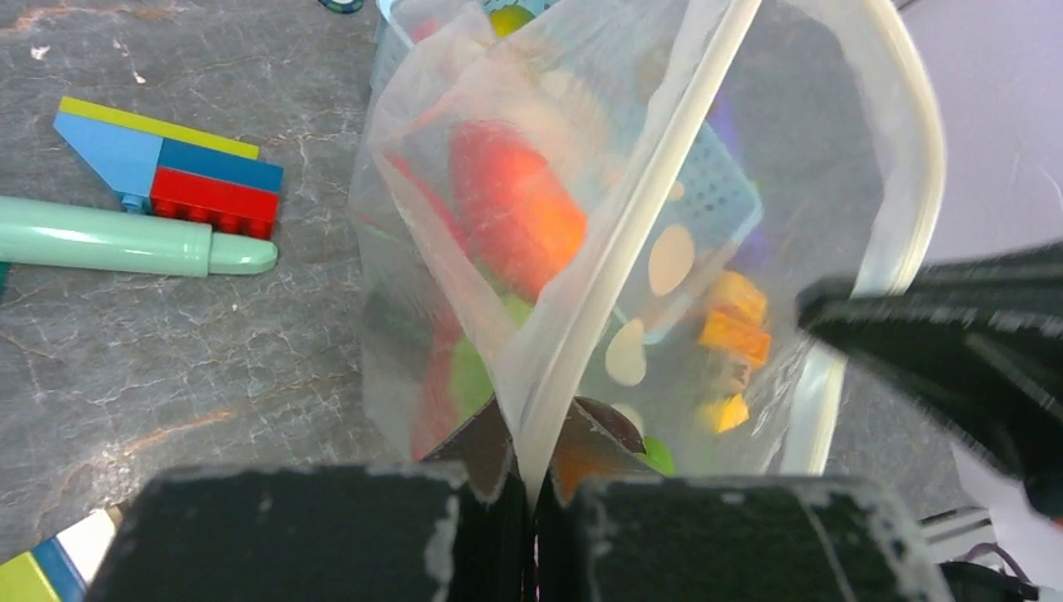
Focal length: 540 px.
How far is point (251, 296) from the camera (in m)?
0.337
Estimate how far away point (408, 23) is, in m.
0.367
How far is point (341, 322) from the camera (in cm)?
36.0
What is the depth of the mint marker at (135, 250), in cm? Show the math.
Physical size ≈ 3.1 cm
Endpoints: (133, 271), (139, 215)
Size in the image = √((139 − 133)² + (271 − 215)²) = 56 px
Distance from the camera = focal length × physical size ÷ size in the image = 540 × 3.1 ÷ 56 = 29.9 cm
